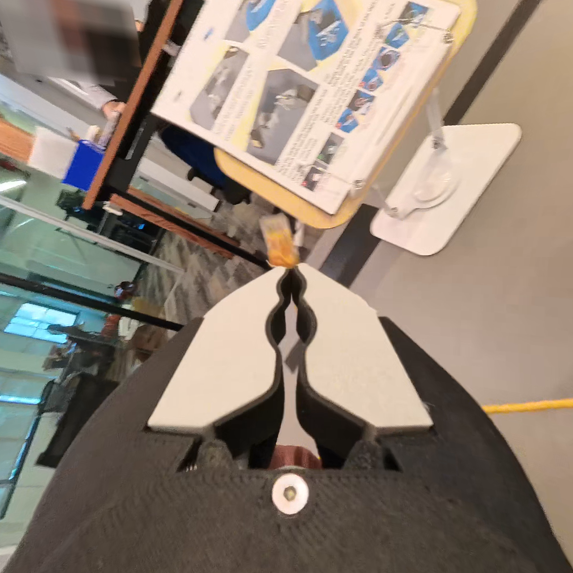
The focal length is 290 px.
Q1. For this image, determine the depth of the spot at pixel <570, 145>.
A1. 361 mm

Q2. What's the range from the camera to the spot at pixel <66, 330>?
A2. 4829 mm

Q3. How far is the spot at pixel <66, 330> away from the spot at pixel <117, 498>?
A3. 5991 mm

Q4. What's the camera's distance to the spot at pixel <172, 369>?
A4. 77 mm

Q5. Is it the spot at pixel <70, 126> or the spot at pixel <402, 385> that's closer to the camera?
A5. the spot at pixel <402, 385>

